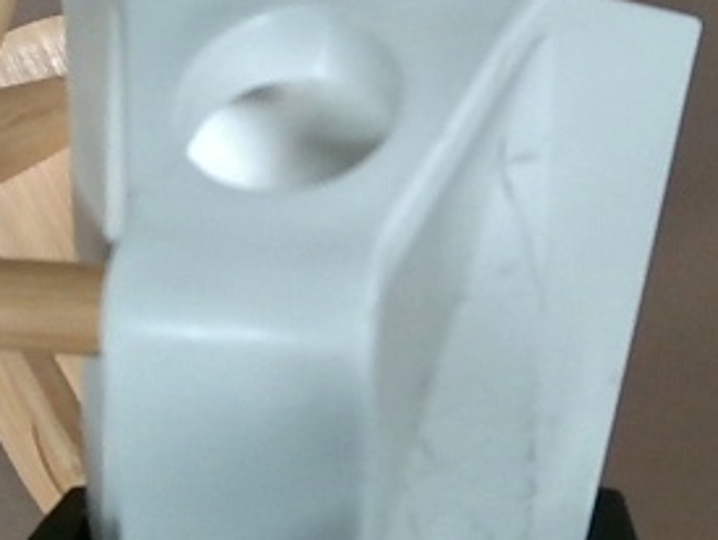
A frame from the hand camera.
distance from camera to the spot at pixel column 24, row 208 (cm) = 36.1
depth of the spot at pixel column 315, row 397 (cm) = 10.2
the cup @ column 368, row 381 depth (from camera) (cm) = 10.2
range to the spot at pixel column 226, row 211 (cm) = 10.3
range the spot at pixel column 315, row 148 to the cup @ column 368, row 381 (cm) = 2.8
